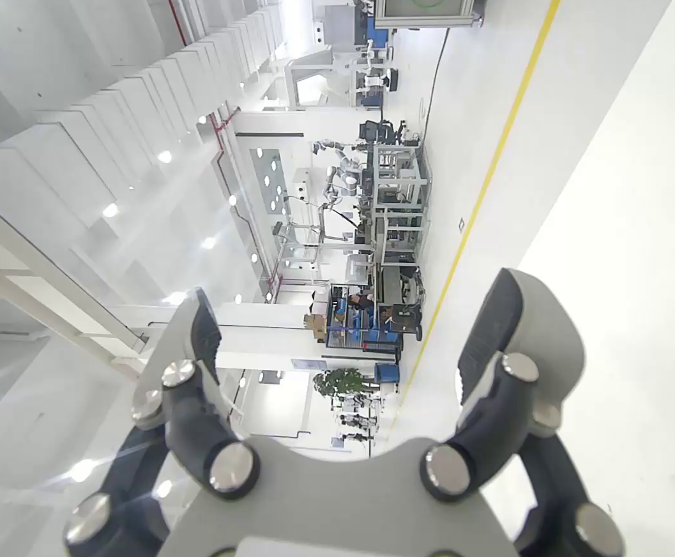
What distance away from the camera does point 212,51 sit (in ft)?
14.738

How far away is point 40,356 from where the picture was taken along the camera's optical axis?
400.4 cm

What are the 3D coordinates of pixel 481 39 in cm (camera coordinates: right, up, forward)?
(122.6, 203.5, 230.7)

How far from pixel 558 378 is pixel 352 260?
16.073 feet

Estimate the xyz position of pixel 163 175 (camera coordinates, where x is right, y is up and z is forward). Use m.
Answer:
(-2.863, 1.707, 4.690)

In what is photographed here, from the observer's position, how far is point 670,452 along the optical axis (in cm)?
28.9

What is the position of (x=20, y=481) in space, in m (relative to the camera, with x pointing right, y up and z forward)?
(-4.045, -2.581, 3.824)

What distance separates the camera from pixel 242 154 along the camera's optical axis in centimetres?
667.6

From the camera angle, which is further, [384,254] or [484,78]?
[384,254]

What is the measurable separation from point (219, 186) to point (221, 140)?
37.12 inches

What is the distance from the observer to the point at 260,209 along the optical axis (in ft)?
23.420

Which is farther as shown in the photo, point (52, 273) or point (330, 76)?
point (330, 76)

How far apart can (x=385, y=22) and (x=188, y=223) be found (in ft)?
14.973

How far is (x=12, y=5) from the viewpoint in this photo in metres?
2.610

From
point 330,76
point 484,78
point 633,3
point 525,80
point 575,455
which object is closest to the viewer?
point 575,455

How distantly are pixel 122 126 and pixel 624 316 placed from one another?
469.5 cm

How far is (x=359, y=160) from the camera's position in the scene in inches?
187.17

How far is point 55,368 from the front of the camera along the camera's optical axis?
4.191 m

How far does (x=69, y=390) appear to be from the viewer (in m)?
4.382

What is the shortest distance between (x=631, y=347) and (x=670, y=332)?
49 millimetres

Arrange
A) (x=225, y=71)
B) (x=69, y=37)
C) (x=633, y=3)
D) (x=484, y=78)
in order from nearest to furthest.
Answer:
(x=633, y=3), (x=484, y=78), (x=69, y=37), (x=225, y=71)

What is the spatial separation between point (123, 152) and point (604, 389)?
15.341 feet

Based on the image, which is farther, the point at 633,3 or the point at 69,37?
the point at 69,37
